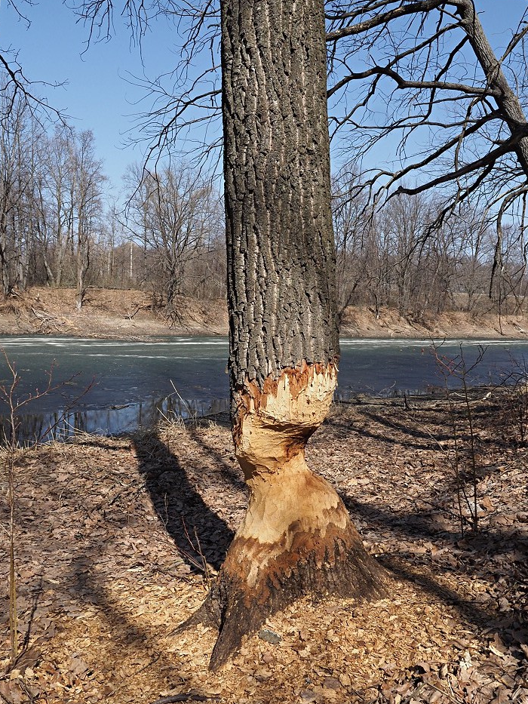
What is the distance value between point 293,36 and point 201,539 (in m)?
3.72

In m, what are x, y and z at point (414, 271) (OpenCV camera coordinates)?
(2.84, -1.52, 9.88)

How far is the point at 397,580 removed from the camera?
3.05 metres

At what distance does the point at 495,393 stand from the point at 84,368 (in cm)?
1402

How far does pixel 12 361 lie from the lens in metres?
18.8

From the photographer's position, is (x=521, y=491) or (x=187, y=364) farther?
(x=187, y=364)

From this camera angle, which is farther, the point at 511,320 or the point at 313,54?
the point at 511,320

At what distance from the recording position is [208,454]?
710 cm

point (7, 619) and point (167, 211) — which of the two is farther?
point (167, 211)

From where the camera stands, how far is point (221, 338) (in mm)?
33521

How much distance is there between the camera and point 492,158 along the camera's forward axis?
5690 mm

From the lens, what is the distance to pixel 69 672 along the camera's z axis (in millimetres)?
2674

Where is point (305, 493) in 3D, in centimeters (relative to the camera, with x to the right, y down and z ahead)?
(23, 78, 292)

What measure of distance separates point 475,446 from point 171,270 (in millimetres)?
33090

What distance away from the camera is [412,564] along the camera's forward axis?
11.0 ft

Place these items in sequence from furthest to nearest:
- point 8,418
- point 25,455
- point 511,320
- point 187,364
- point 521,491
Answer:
point 511,320 → point 187,364 → point 8,418 → point 25,455 → point 521,491

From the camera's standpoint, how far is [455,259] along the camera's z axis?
764 cm

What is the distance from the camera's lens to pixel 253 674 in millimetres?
2442

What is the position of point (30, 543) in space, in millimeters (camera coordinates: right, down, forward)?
(-1945, 1600, 4485)

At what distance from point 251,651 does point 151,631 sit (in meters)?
0.71

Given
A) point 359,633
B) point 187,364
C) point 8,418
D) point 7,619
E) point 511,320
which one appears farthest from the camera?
point 511,320

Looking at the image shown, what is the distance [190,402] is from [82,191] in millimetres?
31894

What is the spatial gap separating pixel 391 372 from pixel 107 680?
17471mm
